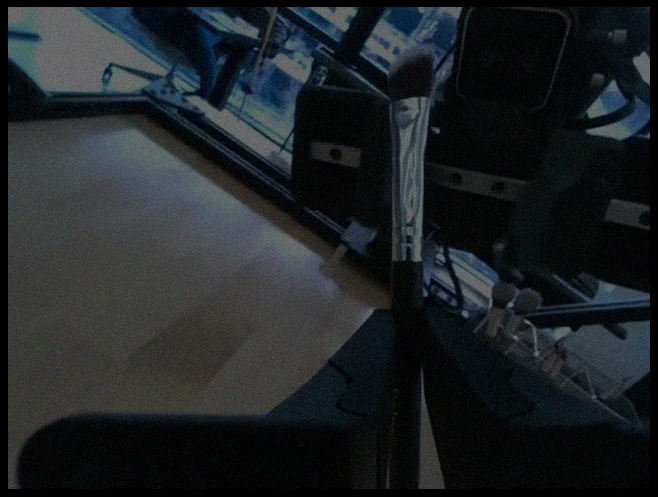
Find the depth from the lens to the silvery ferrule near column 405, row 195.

103 millimeters

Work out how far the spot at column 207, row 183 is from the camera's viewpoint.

515 millimeters

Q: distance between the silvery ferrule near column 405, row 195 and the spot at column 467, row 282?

586 millimeters

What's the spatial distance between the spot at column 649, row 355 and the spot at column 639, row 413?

70 millimeters

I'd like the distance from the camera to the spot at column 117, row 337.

285 millimeters

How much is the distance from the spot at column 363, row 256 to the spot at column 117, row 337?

307 millimeters

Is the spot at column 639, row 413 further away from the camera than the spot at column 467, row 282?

no

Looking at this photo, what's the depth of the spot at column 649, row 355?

491 millimeters

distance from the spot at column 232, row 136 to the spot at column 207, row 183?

130 millimeters

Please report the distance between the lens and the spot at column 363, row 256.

530 millimeters

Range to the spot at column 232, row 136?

617 millimeters

